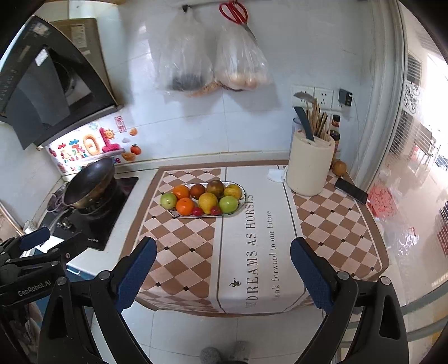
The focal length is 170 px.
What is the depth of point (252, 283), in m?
0.390
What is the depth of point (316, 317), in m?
0.800
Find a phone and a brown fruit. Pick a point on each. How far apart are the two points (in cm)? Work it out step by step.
Phone: pixel (341, 183), depth ≈ 58.5 cm
Brown fruit: pixel (215, 186), depth ≈ 57.4 cm
Difference in the image plane ≈ 50.7 cm
Depth difference = 58.5 − 57.4 = 1.1 cm
Distance = √(difference in the image plane² + depth difference²) = √(50.7² + 1.1²) = 50.7 cm
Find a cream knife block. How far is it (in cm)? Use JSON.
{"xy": [310, 158], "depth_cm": 47.9}
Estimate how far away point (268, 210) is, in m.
0.554
